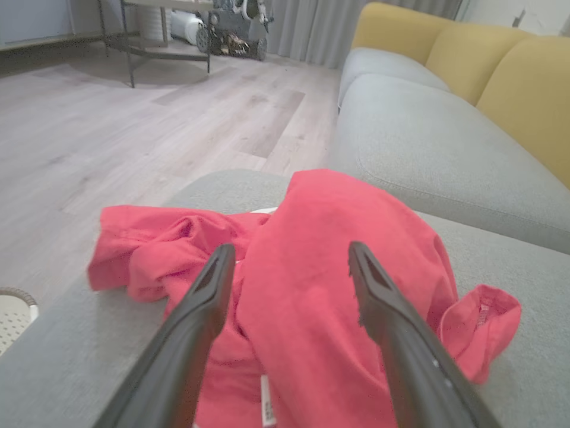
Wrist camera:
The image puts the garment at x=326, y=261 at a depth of 0.17 m.
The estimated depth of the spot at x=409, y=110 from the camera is 0.86 m.
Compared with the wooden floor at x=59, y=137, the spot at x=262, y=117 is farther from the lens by 0.52 m.
